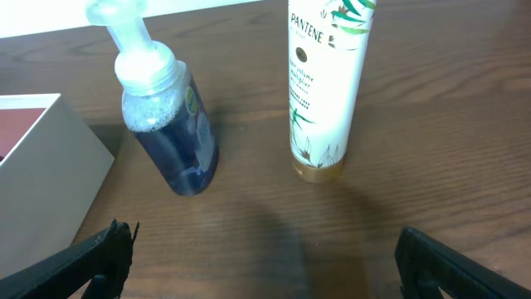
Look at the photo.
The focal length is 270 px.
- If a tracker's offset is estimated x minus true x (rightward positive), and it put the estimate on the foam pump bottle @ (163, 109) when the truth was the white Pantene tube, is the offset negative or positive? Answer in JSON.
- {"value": "negative"}
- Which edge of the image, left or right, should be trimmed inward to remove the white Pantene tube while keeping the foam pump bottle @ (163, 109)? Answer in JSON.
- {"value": "right"}
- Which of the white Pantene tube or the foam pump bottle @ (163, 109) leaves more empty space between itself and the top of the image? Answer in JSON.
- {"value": "the foam pump bottle"}
